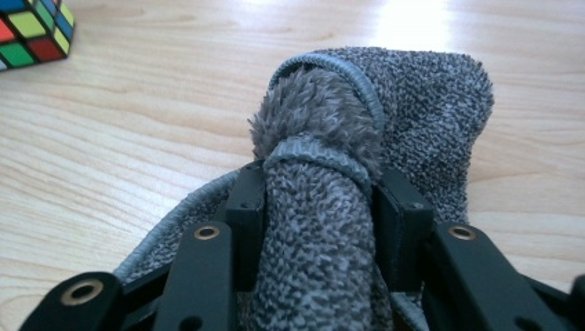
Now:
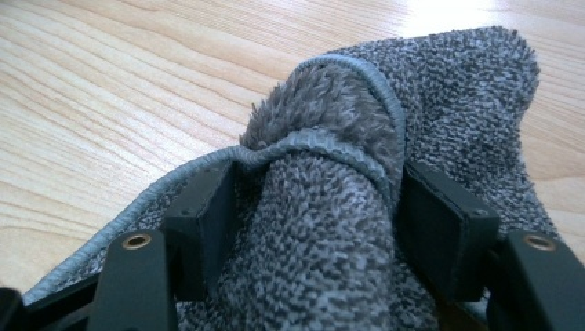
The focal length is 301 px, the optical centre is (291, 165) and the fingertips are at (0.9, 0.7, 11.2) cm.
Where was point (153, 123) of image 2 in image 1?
[132, 190]
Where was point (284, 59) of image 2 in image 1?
[237, 118]
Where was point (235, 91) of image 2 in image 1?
[197, 152]
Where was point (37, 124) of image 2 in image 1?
[35, 206]
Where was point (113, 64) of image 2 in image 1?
[95, 143]
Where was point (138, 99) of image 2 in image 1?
[118, 171]
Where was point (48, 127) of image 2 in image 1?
[45, 207]
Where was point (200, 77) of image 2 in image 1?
[168, 145]
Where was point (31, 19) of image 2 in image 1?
[22, 116]
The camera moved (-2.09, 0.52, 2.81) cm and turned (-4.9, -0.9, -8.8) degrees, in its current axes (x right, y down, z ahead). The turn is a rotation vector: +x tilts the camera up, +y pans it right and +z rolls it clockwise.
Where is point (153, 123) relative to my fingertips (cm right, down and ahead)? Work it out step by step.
In image 1: (132, 190)
Lens distortion: small
With the camera's turn undone = (132, 190) rotated by (4.9, 0.9, 8.8) degrees = (138, 140)
Shift in y = 140 - 123 = 17 px
Pixels from centre = 140 - 165 = -25 px
Depth = (focal length * move down - pixels from centre * move ahead) / shift = (301 * 0.52 - (-25) * 2.81) / 17 = (156.52 - (-70.25)) / 17 = 226.77 / 17 = 13.3 cm
Right of the camera = (x - centre x) * depth / focal length = (153 - 291) * 13.3 / 301 = -6.1 cm
Down from the camera = (y - centre y) * depth / focal length = (123 - 165) * 13.3 / 301 = -1.9 cm
From the fingertips = (right, down, depth) - fingertips = (-6.1, -1.9, 13.3) - (0.9, 0.7, 11.2) = (-7.0, -2.6, 2.1) cm
Is that point where the fingertips would close? no
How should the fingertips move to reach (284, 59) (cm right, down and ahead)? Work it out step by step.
In image 1: (237, 118)
Lens distortion: small
With the camera's turn undone = (237, 118) rotated by (4.9, 0.9, 8.8) degrees = (251, 84)
Shift in x = 251 - 284 = -33 px
Pixels from centre = 251 - 291 = -40 px
Depth = (focal length * move right - pixels from centre * move ahead) / shift = (301 * (-2.09) - (-40) * 2.81) / (-33) = (-629.09 - (-112.4)) / (-33) = -516.69 / (-33) = 15.7 cm
Right of the camera = (x - centre x) * depth / focal length = (284 - 291) * 15.7 / 301 = -0.4 cm
Down from the camera = (y - centre y) * depth / focal length = (59 - 165) * 15.7 / 301 = -5.5 cm
From the fingertips = (right, down, depth) - fingertips = (-0.4, -5.5, 15.7) - (0.9, 0.7, 11.2) = (-1.3, -6.2, 4.5) cm
Is that point where the fingertips would close? no
